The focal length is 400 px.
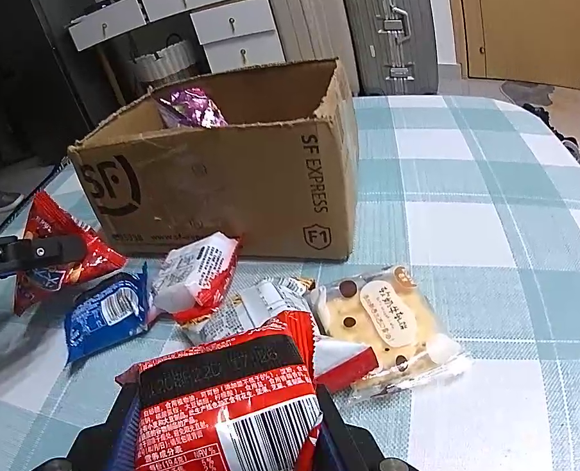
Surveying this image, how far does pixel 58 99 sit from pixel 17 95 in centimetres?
37.1

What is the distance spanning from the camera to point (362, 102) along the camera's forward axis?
22.68 inches

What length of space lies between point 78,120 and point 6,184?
848mm

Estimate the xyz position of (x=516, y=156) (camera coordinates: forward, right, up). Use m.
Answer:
(0.397, 0.264, 0.100)

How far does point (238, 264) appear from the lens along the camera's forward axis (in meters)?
0.31

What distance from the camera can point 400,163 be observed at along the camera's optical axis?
1.339 feet

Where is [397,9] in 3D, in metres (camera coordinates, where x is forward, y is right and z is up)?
(1.629, 0.553, 1.095)

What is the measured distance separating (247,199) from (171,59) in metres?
2.02

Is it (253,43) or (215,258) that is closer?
(215,258)

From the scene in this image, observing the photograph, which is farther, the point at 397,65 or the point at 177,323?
the point at 397,65

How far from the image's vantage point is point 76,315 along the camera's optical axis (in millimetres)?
259

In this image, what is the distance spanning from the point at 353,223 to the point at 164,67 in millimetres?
2029

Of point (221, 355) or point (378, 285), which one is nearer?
point (221, 355)

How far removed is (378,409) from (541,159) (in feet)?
1.20

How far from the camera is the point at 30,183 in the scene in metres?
2.12

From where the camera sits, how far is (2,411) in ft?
0.71

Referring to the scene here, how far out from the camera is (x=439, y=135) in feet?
1.49

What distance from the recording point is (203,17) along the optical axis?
1.79 metres

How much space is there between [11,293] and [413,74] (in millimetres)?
1958

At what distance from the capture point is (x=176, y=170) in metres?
0.28

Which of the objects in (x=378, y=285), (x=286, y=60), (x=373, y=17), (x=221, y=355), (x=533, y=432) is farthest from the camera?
(x=286, y=60)

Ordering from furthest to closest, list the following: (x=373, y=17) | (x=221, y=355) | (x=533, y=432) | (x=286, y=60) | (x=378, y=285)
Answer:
(x=286, y=60), (x=373, y=17), (x=378, y=285), (x=533, y=432), (x=221, y=355)

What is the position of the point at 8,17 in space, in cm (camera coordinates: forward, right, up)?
(157.2, -150.0, 136.1)
